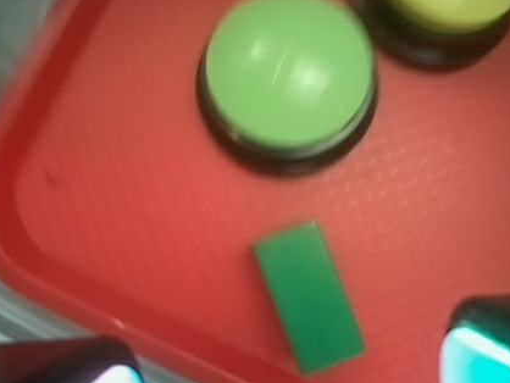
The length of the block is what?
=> 5.8 centimetres or so.
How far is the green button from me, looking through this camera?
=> That's 16.4 centimetres.
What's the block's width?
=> That'd be about 2.8 centimetres.
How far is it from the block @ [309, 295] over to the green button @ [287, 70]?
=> That's roughly 9.3 centimetres.
